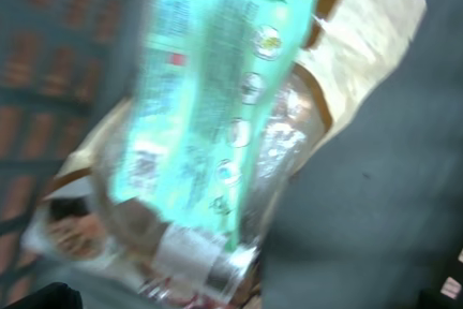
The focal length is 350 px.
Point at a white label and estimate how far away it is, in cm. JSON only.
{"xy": [191, 248], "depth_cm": 19.0}
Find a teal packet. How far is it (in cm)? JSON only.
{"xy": [226, 30], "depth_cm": 14.4}
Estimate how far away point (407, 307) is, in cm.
21.3
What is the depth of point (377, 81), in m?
0.187
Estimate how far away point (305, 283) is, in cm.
22.2
